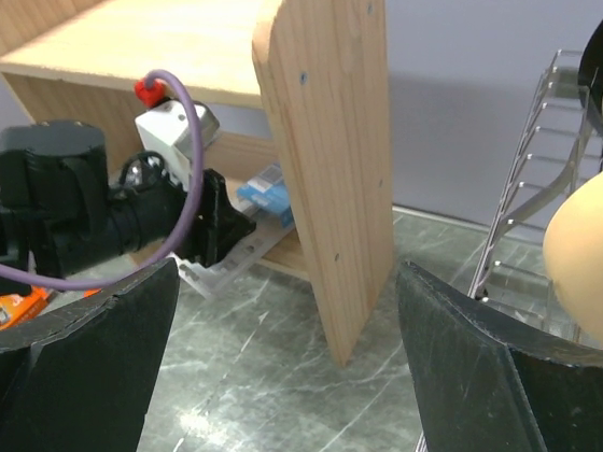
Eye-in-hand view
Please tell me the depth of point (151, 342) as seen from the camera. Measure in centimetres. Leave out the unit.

12.4

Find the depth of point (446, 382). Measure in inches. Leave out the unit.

3.8

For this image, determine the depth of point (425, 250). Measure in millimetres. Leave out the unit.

715

